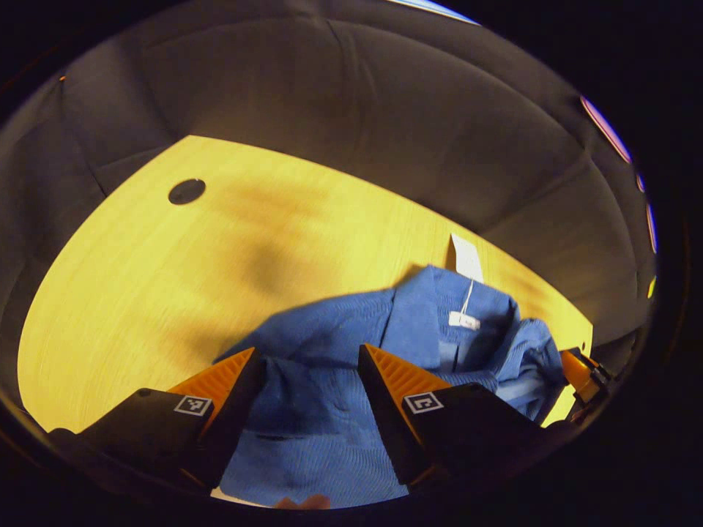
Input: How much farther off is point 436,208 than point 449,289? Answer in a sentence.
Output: The extra depth of point 436,208 over point 449,289 is 5.4cm.
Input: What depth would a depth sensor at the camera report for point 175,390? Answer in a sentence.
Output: The camera depth at point 175,390 is 6.9cm.
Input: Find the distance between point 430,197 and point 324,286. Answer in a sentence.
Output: Measured in 3D, the distance from point 430,197 to point 324,286 is 19.5cm.
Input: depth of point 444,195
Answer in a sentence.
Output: Measured from the camera, point 444,195 is 28.1cm away.
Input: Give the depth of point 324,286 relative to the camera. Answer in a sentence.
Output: From where the picture was taken, point 324,286 is about 26.8cm away.
